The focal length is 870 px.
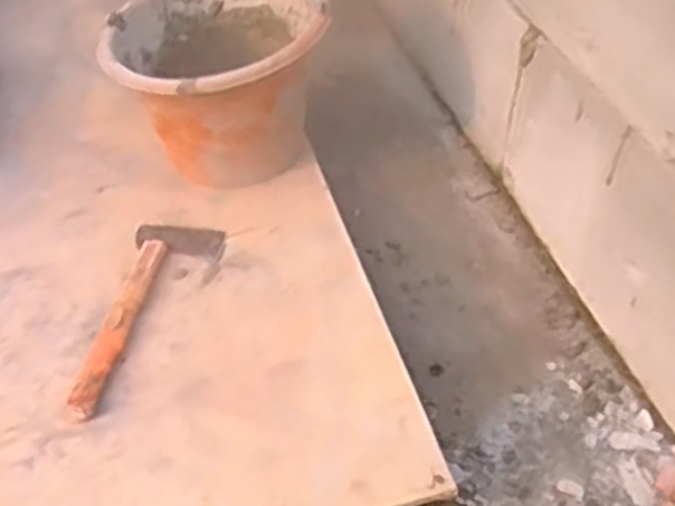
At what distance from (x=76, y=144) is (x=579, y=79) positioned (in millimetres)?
608

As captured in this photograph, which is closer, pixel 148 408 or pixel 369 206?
pixel 148 408

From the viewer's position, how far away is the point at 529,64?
877 millimetres

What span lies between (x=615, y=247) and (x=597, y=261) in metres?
0.033

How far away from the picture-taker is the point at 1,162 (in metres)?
1.044

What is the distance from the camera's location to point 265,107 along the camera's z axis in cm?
89.9

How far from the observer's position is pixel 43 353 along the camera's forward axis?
0.805 metres

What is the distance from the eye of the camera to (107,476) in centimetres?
69.8

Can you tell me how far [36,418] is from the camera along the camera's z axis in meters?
0.737

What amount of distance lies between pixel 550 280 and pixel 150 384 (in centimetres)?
41.9

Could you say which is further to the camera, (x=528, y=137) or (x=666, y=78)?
(x=528, y=137)

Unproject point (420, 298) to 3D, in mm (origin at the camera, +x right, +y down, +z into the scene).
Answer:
(83, 47, 894)

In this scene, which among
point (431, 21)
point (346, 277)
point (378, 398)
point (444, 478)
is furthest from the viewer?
point (431, 21)

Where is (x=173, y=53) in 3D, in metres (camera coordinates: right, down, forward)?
(-0.192, -0.235, 1.007)

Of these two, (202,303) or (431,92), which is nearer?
(202,303)

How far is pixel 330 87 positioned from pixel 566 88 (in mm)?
392

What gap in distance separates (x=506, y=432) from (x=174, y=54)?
566 mm

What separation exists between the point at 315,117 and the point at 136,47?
24.7 cm

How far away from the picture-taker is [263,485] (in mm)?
680

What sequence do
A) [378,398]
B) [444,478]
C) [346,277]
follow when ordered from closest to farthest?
[444,478] → [378,398] → [346,277]

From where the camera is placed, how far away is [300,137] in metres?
0.984

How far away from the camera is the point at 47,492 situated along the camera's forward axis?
0.689 m

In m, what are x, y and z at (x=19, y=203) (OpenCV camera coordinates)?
(-0.375, -0.058, 0.992)
